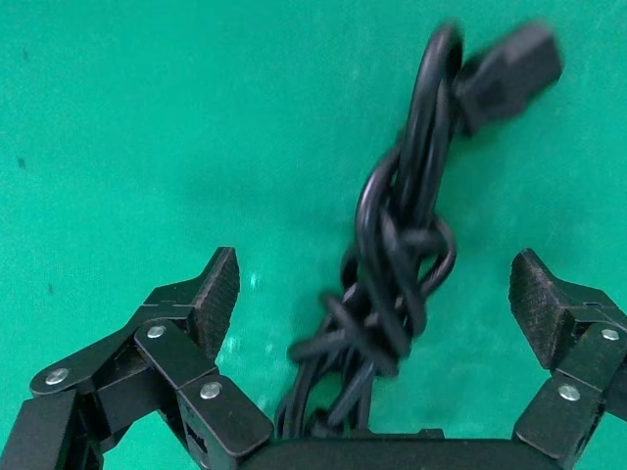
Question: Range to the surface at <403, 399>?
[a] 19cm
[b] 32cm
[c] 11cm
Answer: a

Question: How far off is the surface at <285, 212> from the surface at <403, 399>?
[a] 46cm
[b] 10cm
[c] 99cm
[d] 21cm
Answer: b

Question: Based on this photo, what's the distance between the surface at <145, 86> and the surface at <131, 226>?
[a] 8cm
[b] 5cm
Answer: b

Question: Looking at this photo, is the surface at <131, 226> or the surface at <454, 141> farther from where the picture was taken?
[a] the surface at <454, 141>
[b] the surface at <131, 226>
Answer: b

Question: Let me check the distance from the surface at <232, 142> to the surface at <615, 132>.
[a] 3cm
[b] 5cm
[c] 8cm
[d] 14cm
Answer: d

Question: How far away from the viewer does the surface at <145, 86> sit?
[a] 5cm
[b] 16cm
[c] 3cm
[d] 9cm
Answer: b

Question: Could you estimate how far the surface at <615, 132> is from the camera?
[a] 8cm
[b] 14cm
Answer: b

